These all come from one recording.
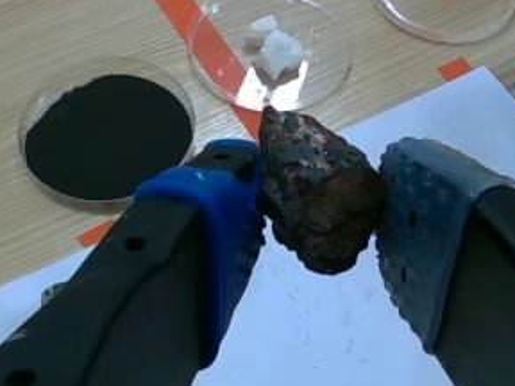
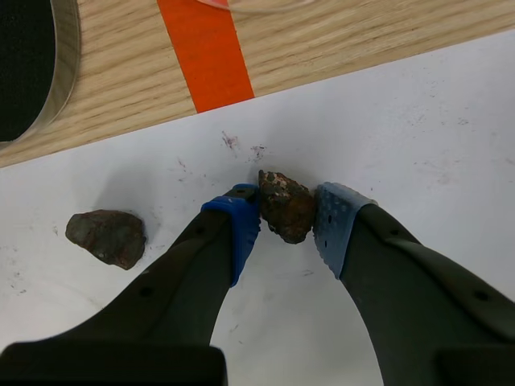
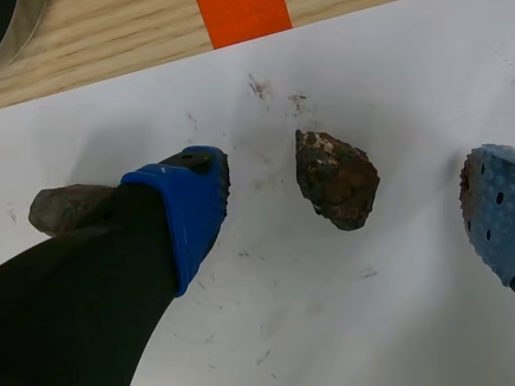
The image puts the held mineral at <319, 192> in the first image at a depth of 5.5 in.
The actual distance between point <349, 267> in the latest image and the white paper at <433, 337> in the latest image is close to 1.5 in.
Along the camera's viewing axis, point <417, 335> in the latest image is 5.6 in out.
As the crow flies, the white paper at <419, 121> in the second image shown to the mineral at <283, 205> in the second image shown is 2.1 in.
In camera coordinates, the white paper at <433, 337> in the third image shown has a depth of 5.6 in.
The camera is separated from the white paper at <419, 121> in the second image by 4.1 in.
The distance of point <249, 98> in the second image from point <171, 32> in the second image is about 1.2 in.
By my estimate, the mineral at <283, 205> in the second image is 4.2 in from the camera.
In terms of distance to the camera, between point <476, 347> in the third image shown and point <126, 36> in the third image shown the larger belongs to point <476, 347> in the third image shown.
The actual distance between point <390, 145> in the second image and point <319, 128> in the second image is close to 1.0 in.
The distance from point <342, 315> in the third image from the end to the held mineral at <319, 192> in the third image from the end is 7.3 in.
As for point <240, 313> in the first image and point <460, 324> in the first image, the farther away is point <240, 313> in the first image.
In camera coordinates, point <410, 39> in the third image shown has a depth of 4.1 in.
